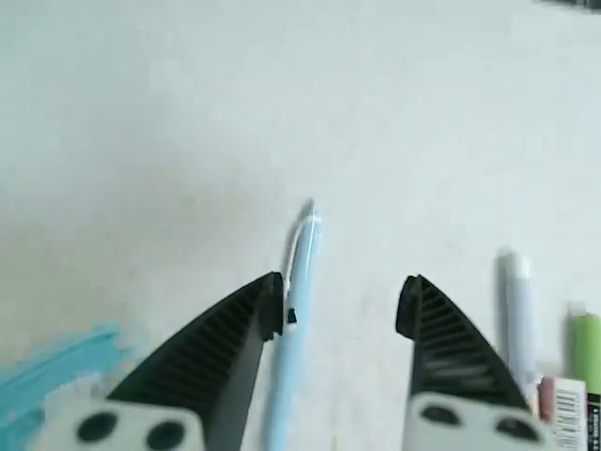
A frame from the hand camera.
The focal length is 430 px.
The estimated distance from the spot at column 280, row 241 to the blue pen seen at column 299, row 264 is 0.02 m.
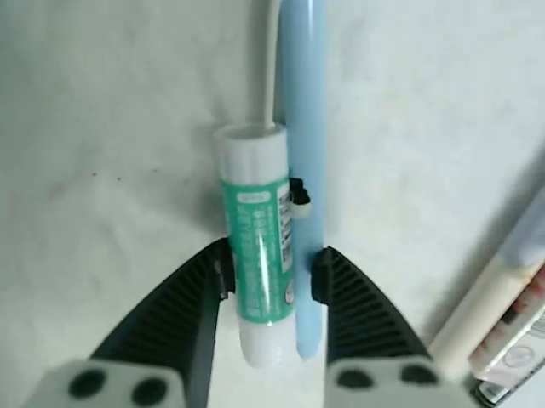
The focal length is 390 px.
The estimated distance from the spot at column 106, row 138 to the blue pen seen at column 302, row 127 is 0.07 m.
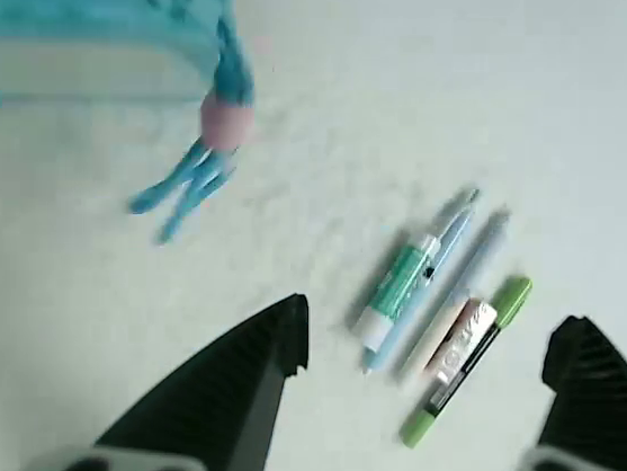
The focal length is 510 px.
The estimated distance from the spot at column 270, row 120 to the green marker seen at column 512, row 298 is 0.21 m.
